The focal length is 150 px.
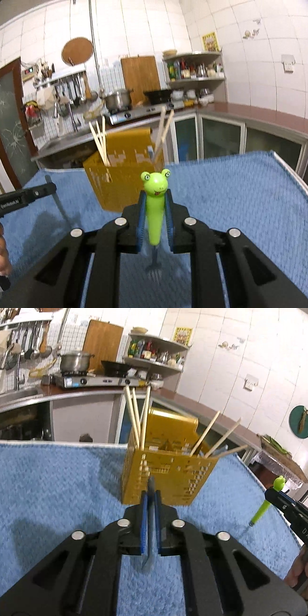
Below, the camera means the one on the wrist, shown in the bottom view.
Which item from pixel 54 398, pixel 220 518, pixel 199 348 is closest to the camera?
pixel 220 518

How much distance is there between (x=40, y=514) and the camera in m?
0.187

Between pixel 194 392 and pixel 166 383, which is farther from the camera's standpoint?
pixel 166 383

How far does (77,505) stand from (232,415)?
164.2 centimetres

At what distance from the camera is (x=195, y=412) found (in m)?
1.082

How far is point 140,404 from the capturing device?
4.288 feet

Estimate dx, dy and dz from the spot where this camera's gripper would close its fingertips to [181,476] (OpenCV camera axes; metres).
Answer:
(0.051, -0.008, 0.117)

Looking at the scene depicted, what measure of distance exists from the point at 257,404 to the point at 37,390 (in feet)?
6.445

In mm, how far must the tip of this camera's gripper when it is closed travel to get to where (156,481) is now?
113

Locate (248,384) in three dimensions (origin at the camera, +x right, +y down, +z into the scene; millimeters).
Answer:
(1003, -801, 1143)

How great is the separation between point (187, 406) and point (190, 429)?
98.7 cm

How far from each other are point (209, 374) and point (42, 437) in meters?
1.822

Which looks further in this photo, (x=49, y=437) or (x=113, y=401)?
(x=113, y=401)

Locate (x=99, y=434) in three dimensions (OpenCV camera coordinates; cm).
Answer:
(-48.8, -24.6, 122.8)

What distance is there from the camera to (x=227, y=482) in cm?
43.0

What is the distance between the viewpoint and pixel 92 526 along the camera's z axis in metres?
0.211

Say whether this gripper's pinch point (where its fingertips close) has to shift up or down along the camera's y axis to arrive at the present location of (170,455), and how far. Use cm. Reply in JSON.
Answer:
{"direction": "up", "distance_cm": 4.2}

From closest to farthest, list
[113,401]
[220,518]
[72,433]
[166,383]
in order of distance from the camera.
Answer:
[220,518] < [72,433] < [113,401] < [166,383]

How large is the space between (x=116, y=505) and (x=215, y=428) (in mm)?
991

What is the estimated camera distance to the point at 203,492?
14.13 inches

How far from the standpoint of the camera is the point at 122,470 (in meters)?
0.343

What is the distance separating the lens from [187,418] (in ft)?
0.890

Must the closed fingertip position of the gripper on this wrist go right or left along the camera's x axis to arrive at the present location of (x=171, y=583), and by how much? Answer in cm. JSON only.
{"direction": "right", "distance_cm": 3.2}

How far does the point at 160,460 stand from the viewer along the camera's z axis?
0.217m

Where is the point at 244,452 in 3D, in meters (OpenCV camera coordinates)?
(0.684, -0.067, 0.950)

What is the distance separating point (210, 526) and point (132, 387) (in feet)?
4.145
